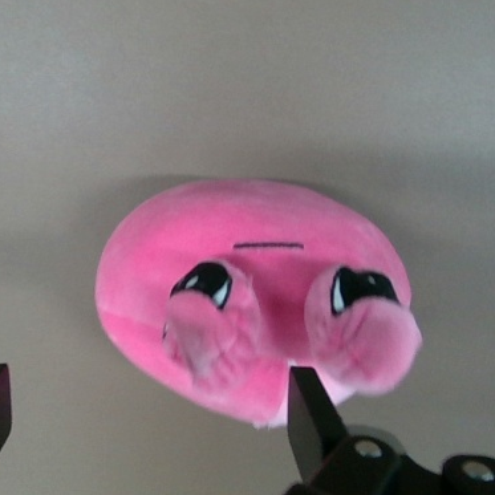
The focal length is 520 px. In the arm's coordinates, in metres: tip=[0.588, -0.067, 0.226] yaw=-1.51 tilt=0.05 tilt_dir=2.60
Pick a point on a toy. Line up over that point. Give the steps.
Toy: pixel (251, 280)
Spot straight below the gripper: (160, 334)
Error right in the image: about 0.040 m
Error up in the image: about 0.018 m
Image right, in the arm's axes = (cos(yaw), sin(yaw)) = (cos(-1.51), sin(-1.51)) = (0.061, -0.998)
Image up, in the arm's axes = (-sin(yaw), cos(yaw)) = (0.998, 0.061)
Move = error right * image right + error up * image up = 0.040 * (0.061, -0.998) + 0.018 * (0.998, 0.061) = (0.020, -0.039) m
Target = tip + move = (0.588, -0.067) + (0.020, -0.039) = (0.608, -0.106) m
Length of the move = sqrt(0.020^2 + (-0.039)^2) = 0.044 m
Lined up before moving (within 0.02 m)? 0.044 >= 0.02, so no
